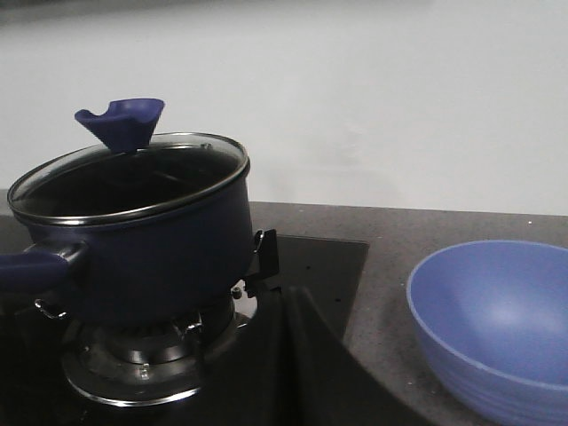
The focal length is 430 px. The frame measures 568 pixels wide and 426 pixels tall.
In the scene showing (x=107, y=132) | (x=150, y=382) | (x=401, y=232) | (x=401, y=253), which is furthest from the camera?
(x=401, y=232)

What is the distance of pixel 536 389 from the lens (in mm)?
218

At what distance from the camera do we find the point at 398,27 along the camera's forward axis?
0.49m

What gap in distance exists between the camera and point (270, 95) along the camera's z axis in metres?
0.56

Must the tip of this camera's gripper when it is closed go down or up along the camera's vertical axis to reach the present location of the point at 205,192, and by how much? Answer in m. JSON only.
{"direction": "up", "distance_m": 0.039}

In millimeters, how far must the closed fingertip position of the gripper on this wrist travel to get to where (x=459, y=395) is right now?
194

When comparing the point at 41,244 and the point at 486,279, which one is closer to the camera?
the point at 41,244

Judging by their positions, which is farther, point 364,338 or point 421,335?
point 364,338

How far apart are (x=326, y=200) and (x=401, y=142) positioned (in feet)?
0.43

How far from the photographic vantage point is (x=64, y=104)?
0.65 metres

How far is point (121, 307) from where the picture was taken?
0.930 ft

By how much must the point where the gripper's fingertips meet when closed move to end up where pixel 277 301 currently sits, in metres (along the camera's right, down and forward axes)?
(-0.003, -0.009, -0.014)

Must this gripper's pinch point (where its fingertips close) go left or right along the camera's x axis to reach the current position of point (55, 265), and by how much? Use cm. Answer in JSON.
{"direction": "left", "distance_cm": 13.3}

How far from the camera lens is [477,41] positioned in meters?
0.48

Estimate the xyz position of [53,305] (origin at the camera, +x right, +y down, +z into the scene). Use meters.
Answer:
(-0.183, 0.080, 0.344)

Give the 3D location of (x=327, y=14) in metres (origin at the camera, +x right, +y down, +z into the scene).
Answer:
(0.047, -0.219, 0.506)

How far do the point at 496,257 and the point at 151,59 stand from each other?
1.587 ft

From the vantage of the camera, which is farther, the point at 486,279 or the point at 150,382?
the point at 486,279

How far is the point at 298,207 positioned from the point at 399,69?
22.1 centimetres

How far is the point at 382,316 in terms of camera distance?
0.39 meters

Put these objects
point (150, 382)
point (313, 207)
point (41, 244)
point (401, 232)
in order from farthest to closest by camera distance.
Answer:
point (313, 207), point (401, 232), point (150, 382), point (41, 244)

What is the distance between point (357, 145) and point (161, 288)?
352mm

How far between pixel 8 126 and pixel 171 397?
1.922ft

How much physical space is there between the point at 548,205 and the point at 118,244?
0.49 metres

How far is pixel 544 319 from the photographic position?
0.33 metres

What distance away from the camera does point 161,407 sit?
1.001 ft

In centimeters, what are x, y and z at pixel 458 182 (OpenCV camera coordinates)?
(21.4, -2.7, 54.8)
